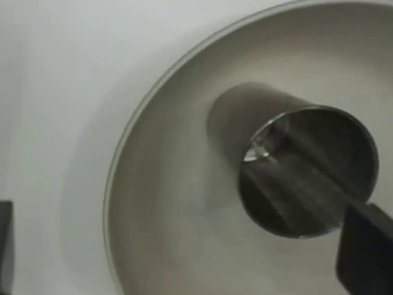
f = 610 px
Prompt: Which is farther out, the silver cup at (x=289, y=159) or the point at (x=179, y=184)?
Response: The point at (x=179, y=184)

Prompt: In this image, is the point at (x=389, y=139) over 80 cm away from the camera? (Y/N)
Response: N

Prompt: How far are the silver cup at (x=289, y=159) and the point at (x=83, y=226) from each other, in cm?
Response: Approx. 13.9 cm

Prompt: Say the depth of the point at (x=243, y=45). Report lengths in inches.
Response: Approx. 12.6 in

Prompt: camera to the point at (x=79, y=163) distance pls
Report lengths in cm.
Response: Approx. 34.6 cm

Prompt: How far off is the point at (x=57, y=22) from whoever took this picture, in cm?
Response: Approx. 32.2 cm

